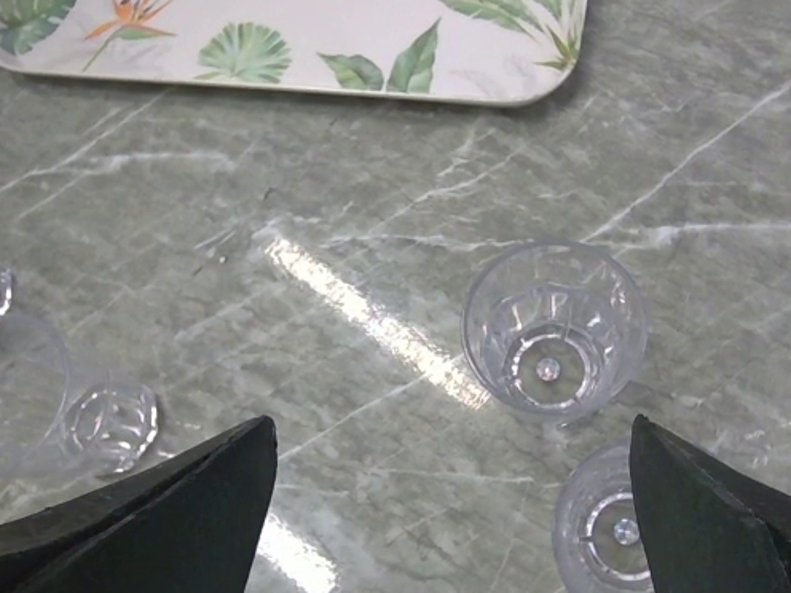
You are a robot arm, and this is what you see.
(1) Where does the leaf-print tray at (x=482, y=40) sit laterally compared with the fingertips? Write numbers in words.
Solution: One centimetre to the right
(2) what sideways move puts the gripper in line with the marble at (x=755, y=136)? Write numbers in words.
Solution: Eighteen centimetres to the right
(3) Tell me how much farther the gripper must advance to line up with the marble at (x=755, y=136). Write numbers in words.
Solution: Twenty-eight centimetres
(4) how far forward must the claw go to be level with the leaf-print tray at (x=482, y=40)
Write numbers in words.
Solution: Thirty-six centimetres
